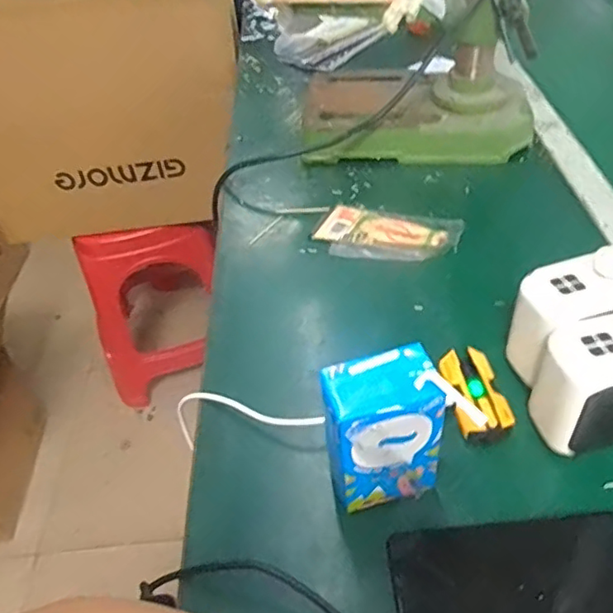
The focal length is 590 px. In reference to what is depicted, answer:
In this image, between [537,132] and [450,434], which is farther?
[537,132]

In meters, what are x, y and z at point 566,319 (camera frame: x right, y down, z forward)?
(0.174, 0.009, 0.387)

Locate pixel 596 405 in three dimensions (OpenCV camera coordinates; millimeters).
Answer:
(182, 62, 359)

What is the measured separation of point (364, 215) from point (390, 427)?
35.7cm

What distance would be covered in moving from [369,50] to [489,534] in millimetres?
877

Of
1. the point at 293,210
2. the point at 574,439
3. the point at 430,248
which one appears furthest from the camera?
the point at 293,210

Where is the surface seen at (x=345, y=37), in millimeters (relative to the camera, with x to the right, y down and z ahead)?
(68, -454, 1035)

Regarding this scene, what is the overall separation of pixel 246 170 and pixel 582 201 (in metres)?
0.38

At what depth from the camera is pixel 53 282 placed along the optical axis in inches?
76.84

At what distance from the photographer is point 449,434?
417mm

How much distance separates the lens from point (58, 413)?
1.63 m

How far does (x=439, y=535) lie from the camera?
36.9cm

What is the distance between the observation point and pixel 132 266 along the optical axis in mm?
1309

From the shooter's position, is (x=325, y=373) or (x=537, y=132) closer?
(x=325, y=373)

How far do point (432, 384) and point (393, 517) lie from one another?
109 millimetres

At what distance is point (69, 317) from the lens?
190.8 cm

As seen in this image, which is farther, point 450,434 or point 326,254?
point 326,254

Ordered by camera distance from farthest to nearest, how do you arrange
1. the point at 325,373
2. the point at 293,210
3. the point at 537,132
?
the point at 537,132 → the point at 293,210 → the point at 325,373

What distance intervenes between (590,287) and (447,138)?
0.37 meters

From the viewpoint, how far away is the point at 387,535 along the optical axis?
37.2 cm

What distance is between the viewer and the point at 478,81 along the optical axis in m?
0.73

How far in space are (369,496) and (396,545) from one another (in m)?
0.04

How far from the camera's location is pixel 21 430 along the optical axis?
1.22 m
